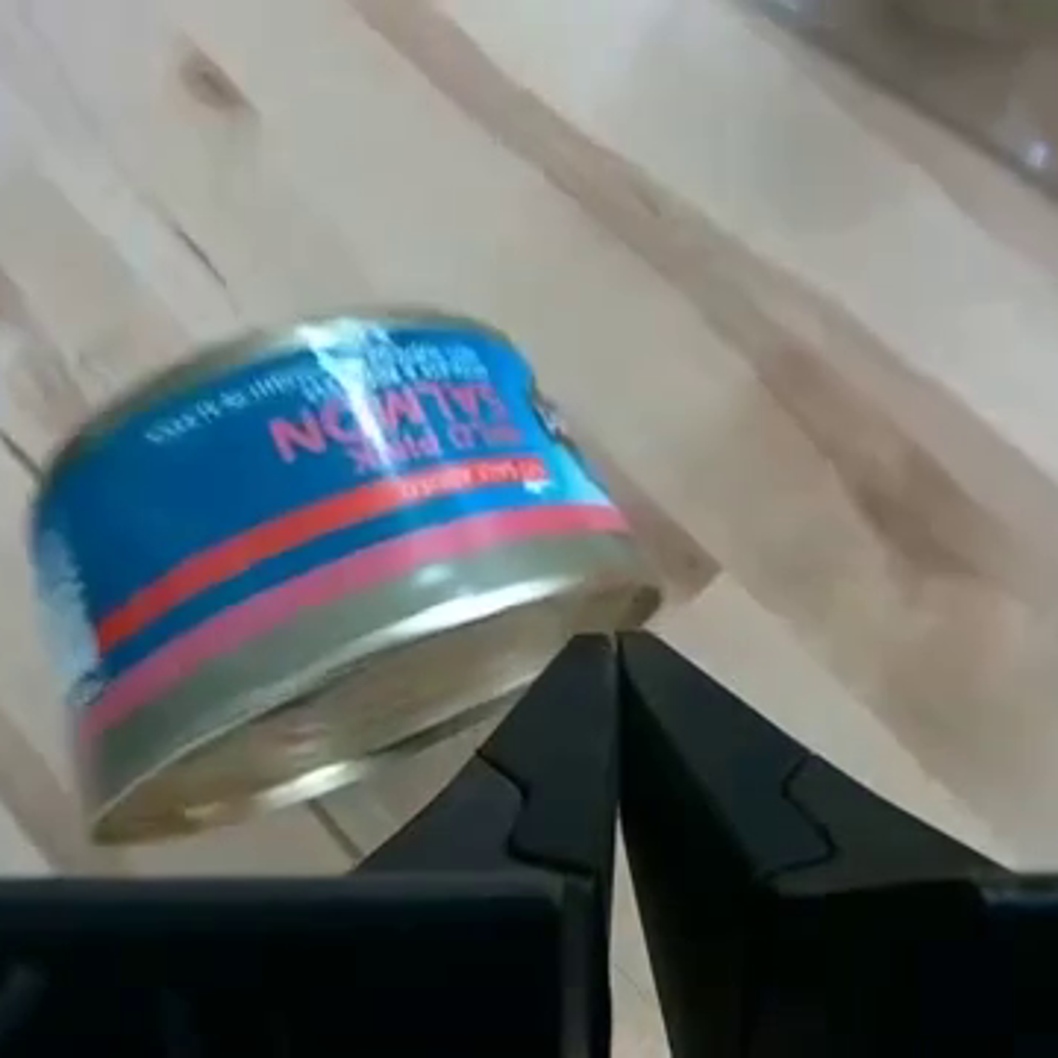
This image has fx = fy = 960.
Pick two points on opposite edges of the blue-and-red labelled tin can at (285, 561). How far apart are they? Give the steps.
True size: about 6.8 cm
Edge pixels: (61, 670), (561, 428)
Size in pixels = sqrt((561 - 61)^2 + (670 - 428)^2) = 555 px
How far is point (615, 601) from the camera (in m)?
0.13
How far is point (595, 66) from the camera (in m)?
0.21
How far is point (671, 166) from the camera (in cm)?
20.0
